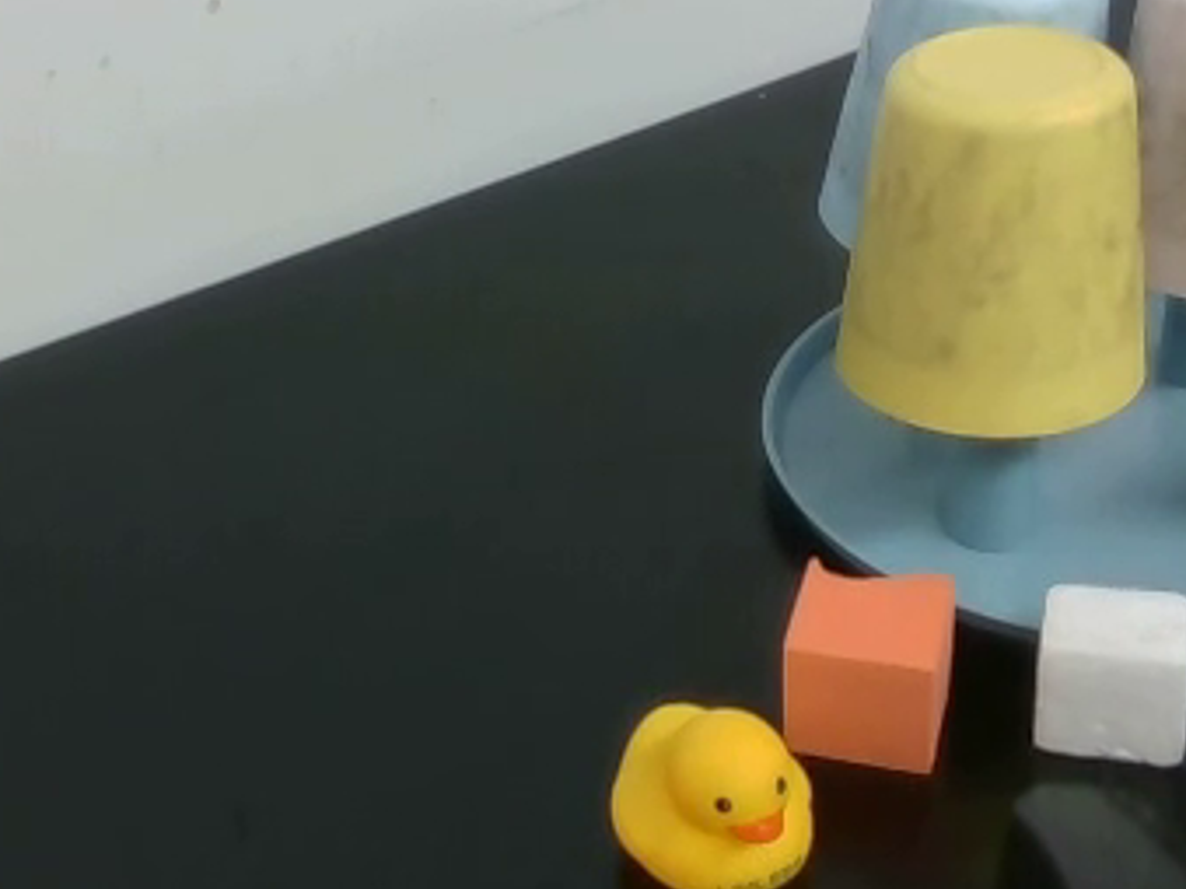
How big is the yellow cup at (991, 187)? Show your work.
Real size ≈ 10.8 cm
Endpoints: (991, 29), (991, 435)
Apparent size = 435 − 29 = 406 px
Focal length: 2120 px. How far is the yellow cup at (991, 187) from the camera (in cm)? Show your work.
Distance = focal length × real size / apparent size = 2120 × 10.8 / 406 = 56.4 cm
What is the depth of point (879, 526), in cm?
64.0
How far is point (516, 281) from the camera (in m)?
0.782
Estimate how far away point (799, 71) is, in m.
0.906
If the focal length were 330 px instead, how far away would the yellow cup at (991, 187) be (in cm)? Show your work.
Distance = focal length × real size / apparent size = 330 × 10.8 / 406 = 8.8 cm
